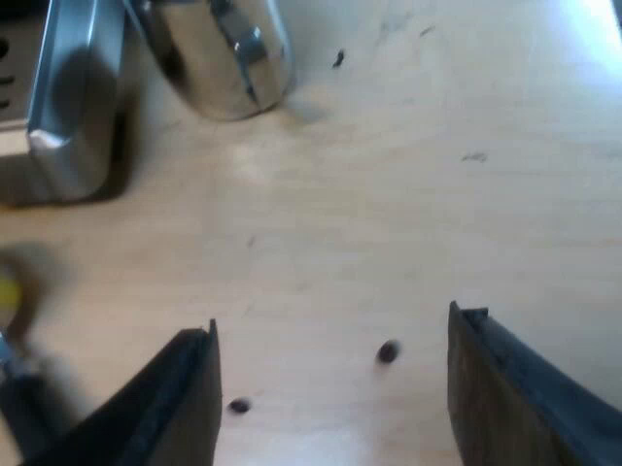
(1) Can you tell if the surface at <118, 123> is closer to the camera than the surface at <299, 252>? Write 1 for yes and 0 for no.
Solution: 0
(2) Give me the depth of the surface at <158, 444>. Tell me briefly.
Solution: It's about 8.0 cm away.
(3) What distance is the surface at <256, 111> from the camera at? Tell me briefly.
Solution: About 35.1 cm from the camera.
(4) So how far away from us is the surface at <234, 418> in this picture? Tell me briefly.
Solution: Approximately 28.6 cm.
(5) Give the depth of the surface at <130, 355> relative to the camera. Tell me briefly.
Solution: It's about 30.7 cm away.
(6) Range to the surface at <120, 173>? Tell me briefly.
Solution: It's roughly 35.4 cm from the lens.
